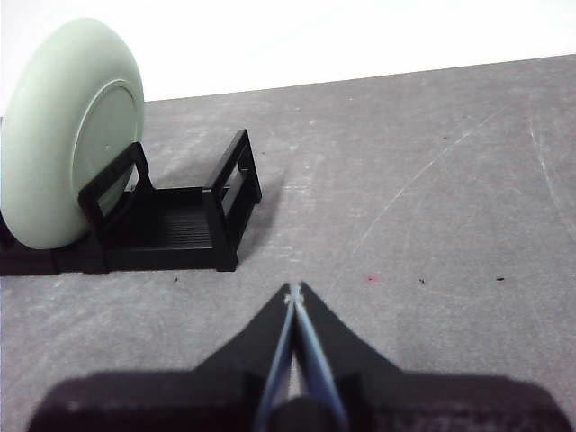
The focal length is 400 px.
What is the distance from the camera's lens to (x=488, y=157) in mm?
435

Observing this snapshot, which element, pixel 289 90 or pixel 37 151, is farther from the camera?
pixel 289 90

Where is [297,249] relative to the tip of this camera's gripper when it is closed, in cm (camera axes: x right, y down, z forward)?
(0.2, 0.5, 21.9)

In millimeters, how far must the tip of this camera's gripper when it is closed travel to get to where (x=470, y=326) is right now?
176

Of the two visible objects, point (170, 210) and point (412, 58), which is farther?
point (412, 58)

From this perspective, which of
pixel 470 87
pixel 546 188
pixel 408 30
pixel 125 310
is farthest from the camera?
pixel 408 30

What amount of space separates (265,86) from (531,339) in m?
0.658

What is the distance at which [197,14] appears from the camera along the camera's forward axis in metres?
0.729

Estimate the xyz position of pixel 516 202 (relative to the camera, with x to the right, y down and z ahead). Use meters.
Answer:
(0.196, -0.010, 0.361)

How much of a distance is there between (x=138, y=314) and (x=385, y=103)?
1.527ft

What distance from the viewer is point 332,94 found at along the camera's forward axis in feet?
2.279

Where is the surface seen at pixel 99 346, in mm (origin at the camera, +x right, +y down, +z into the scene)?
(-140, 95, 291)

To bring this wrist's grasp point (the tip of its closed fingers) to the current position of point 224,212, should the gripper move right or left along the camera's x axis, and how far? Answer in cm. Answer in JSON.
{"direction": "left", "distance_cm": 5.7}

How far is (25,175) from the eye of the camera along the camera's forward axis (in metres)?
0.273

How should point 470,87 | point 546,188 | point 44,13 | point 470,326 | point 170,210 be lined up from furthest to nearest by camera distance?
point 44,13, point 470,87, point 170,210, point 546,188, point 470,326

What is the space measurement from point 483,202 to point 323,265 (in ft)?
0.529

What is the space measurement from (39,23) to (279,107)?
502 millimetres

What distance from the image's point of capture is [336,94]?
0.692 metres

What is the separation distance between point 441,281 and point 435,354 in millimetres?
64

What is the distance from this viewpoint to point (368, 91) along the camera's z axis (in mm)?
677

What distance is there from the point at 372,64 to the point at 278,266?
0.534 meters

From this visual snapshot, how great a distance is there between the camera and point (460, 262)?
1.015 feet

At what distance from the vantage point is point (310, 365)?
96 millimetres

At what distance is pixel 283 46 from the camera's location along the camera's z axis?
0.740m

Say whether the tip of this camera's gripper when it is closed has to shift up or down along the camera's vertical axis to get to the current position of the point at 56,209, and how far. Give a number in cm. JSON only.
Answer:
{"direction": "up", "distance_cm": 3.0}

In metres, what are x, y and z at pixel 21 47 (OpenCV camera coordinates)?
(-0.536, -0.328, 0.793)

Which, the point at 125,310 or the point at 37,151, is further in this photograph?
the point at 125,310
